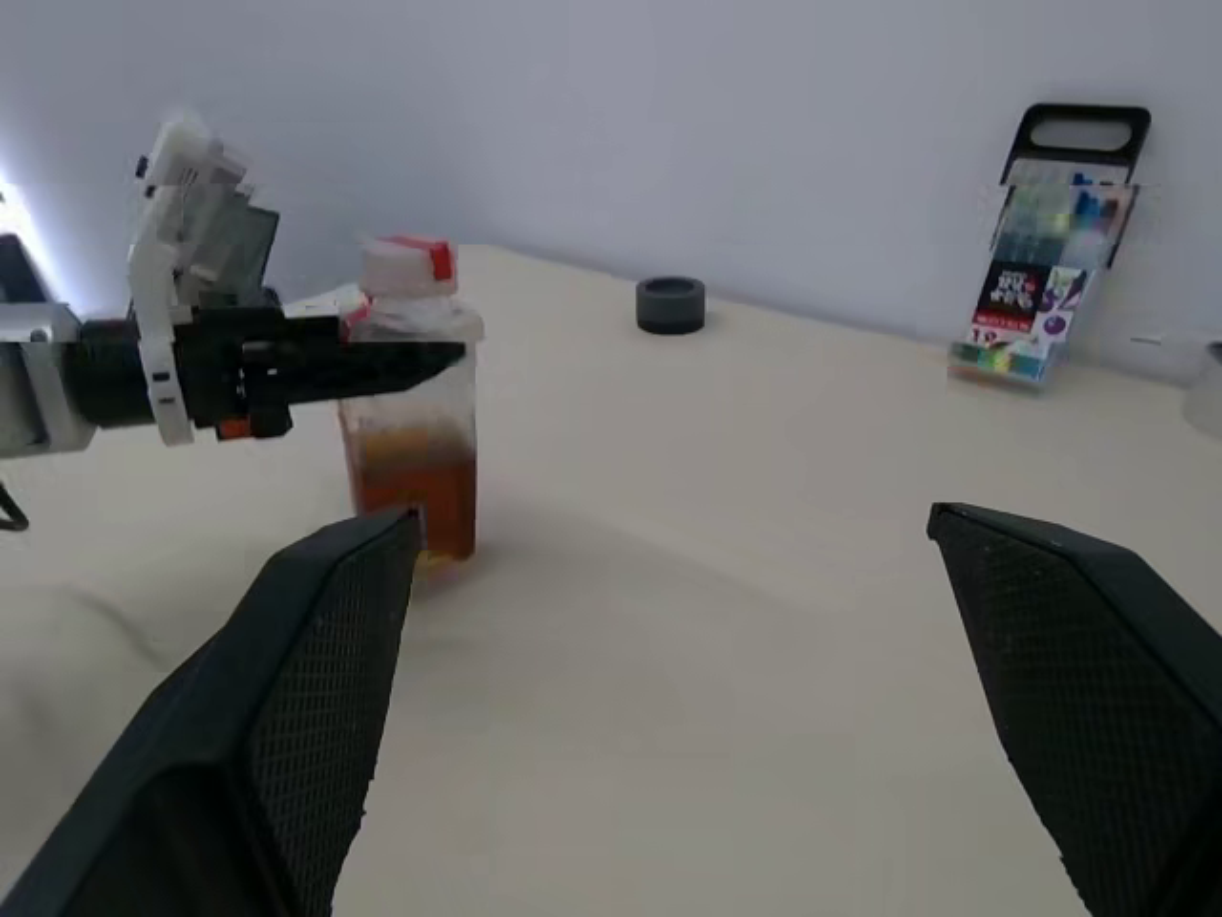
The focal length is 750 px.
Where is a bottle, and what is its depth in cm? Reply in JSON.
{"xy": [409, 440], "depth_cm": 32.5}
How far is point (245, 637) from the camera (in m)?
0.066
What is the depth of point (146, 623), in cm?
36.3
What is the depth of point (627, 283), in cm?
77.3
